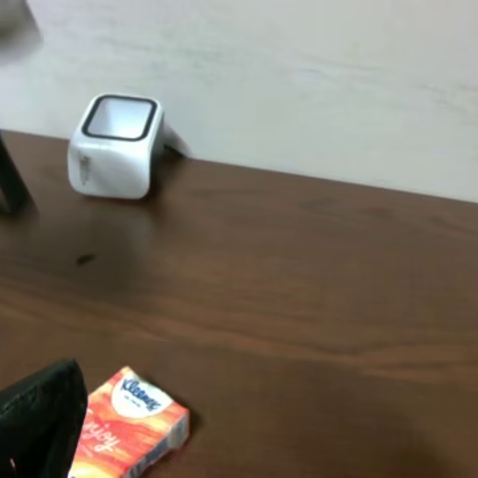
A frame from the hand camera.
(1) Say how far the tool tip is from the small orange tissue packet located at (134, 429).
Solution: I estimate 0.163 meters.
